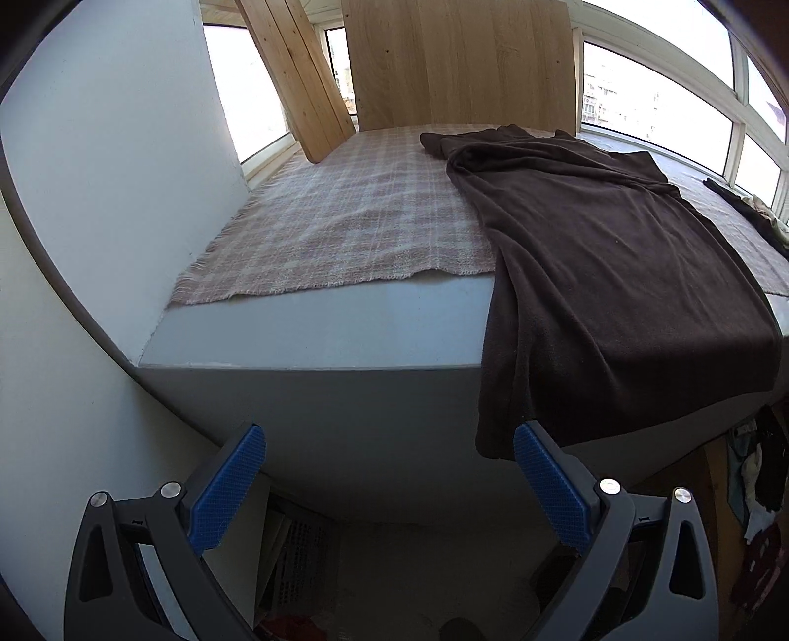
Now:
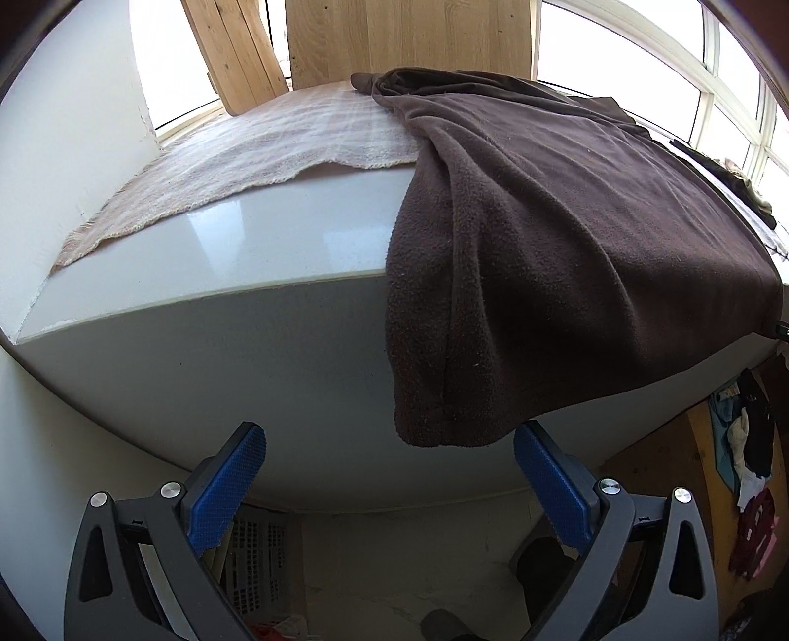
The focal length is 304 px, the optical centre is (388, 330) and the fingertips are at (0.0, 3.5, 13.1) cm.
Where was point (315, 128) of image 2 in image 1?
[407, 211]
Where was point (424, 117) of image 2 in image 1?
[497, 232]
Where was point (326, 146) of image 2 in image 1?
[426, 245]
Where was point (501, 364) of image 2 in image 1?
[536, 417]
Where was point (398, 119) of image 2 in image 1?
[472, 209]
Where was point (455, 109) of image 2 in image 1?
[518, 215]
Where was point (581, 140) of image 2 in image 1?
[613, 226]
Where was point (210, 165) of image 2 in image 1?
[325, 239]
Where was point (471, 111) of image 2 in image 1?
[528, 207]
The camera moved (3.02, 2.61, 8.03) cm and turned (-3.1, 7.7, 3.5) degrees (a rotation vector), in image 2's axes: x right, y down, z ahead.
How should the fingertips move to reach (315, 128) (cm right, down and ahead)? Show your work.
Match in image 1: (407, 211)
Lens distortion: too large to triangulate
Depth by eye ≈ 19.2 cm
Right of the camera ≈ -5.6 cm
Down from the camera ≈ -15.7 cm
From the fingertips = (right, down, depth) - fingertips = (-5.6, -15.7, 19.2) - (0.0, 3.5, 13.1) = (-5.6, -19.2, 6.1) cm
Is that point where the fingertips would close? no
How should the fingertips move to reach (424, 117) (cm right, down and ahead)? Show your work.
Match in image 1: (497, 232)
Lens distortion: too large to triangulate
Depth by eye ≈ 13.7 cm
Right of the camera ≈ 2.0 cm
Down from the camera ≈ -11.8 cm
From the fingertips = (right, down, depth) - fingertips = (2.0, -11.8, 13.7) - (0.0, 3.5, 13.1) = (2.0, -15.3, 0.6) cm
Is that point where the fingertips would close? no
